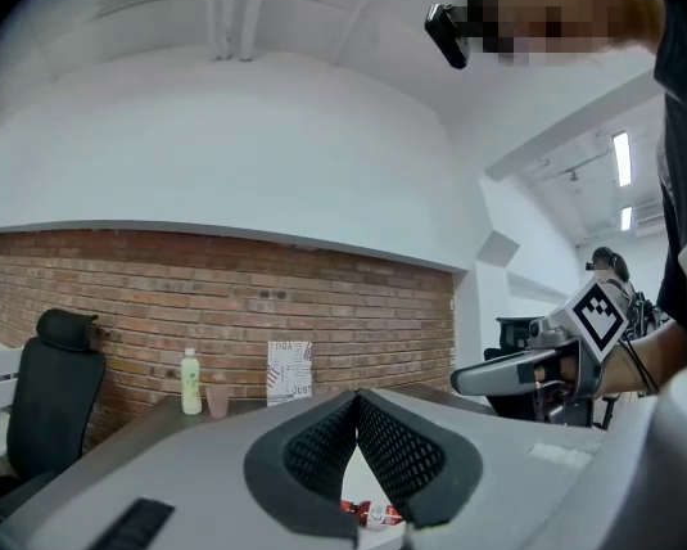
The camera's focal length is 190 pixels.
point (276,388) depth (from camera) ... 65 cm
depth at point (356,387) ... 85 cm
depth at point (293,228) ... 79 cm
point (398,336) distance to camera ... 99 cm
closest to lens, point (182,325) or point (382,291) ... point (182,325)
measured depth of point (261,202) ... 77 cm
